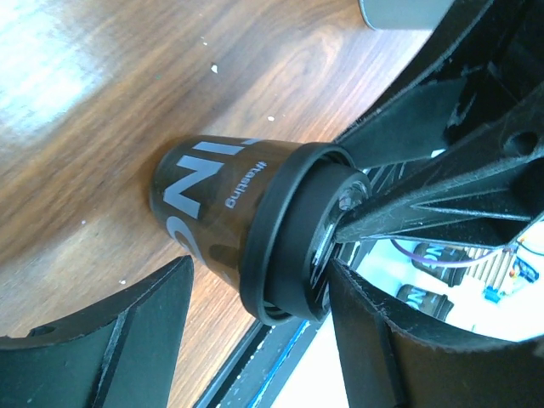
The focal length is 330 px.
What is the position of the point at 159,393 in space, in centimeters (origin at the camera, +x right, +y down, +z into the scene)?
(-3.8, 6.0, 10.4)

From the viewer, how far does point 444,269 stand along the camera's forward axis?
2.355 feet

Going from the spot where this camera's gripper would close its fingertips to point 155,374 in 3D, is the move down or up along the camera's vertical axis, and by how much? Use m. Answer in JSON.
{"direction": "down", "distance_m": 0.027}

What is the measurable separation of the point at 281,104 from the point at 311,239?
0.164 meters

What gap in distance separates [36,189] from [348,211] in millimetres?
138

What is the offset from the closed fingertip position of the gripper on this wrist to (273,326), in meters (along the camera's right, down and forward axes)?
(0.004, 0.104, 0.207)

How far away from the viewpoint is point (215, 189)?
0.141m

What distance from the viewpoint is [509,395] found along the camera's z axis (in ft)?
0.130

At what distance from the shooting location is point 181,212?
0.155 m

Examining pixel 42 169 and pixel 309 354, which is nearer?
pixel 42 169

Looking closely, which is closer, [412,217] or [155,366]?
[155,366]

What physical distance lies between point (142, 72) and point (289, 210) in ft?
0.351

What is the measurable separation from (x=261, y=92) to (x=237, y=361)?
25.3 cm

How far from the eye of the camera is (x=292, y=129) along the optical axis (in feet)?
0.909

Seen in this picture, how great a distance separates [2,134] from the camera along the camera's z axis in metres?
0.129

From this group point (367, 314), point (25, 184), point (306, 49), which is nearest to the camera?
point (367, 314)

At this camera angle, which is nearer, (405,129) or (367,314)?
(367,314)

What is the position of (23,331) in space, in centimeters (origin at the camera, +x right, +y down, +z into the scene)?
(-12.3, 6.0, 15.8)

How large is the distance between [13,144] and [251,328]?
10.01 inches

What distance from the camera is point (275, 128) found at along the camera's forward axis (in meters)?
0.259

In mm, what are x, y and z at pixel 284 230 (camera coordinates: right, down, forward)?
(2, 9, 122)

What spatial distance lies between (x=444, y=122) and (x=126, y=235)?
7.10 inches

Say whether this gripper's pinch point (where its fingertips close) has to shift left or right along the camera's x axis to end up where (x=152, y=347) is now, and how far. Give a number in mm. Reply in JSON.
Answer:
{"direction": "left", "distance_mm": 29}

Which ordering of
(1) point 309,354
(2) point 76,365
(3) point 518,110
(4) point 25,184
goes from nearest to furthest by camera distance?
(2) point 76,365 → (3) point 518,110 → (4) point 25,184 → (1) point 309,354

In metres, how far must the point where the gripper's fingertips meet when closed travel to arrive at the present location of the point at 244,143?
0.056

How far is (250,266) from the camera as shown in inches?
4.78

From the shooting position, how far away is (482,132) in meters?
0.118
